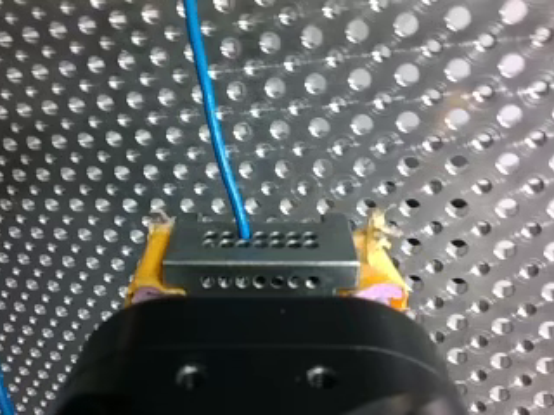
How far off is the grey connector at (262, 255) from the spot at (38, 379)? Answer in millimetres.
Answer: 365 millimetres
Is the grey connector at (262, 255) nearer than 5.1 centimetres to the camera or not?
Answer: nope
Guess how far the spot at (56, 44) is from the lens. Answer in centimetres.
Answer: 28.3 centimetres
